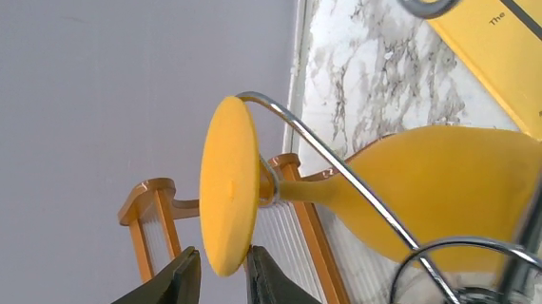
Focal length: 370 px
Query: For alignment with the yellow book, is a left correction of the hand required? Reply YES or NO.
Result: NO
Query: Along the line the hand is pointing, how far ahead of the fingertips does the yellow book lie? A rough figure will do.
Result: 0.27 m
